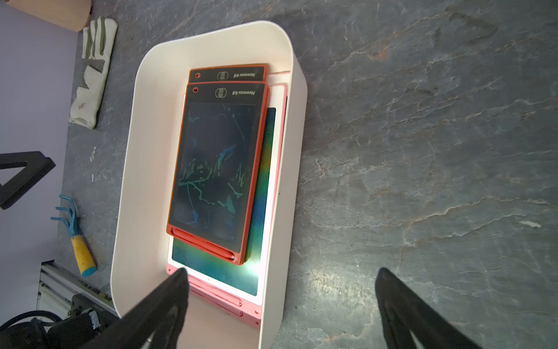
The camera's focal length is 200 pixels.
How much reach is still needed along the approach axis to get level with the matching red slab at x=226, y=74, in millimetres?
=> The matching red slab at x=226, y=74 is 253 mm ahead.
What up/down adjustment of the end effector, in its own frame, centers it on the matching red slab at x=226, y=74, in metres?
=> The TCP, moving up or down in the end effector's frame to center on the matching red slab at x=226, y=74, needs to go 0.077 m up.
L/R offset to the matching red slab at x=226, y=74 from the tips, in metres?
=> 0.082 m to the left to line up with the matching red slab at x=226, y=74.
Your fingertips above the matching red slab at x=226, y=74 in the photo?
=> No.
